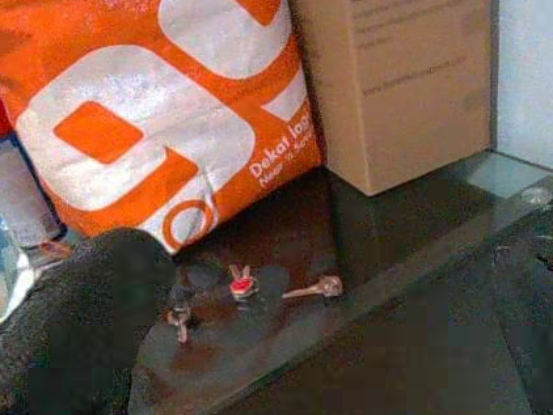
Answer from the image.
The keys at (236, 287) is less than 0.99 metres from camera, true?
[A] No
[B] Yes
[B]
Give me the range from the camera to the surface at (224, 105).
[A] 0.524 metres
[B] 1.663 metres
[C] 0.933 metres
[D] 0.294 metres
[A]
